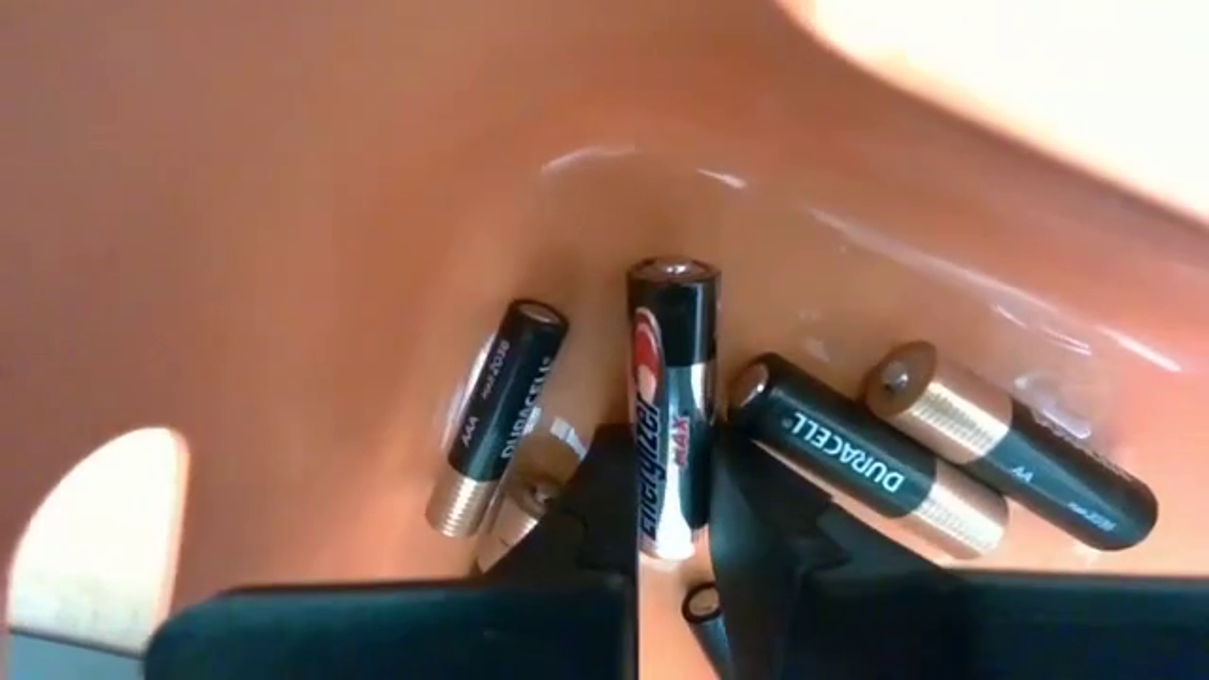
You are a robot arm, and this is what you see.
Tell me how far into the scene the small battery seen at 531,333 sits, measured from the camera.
Approximately 9.0 cm.
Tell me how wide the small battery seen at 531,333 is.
Best guess: 1.0 cm.
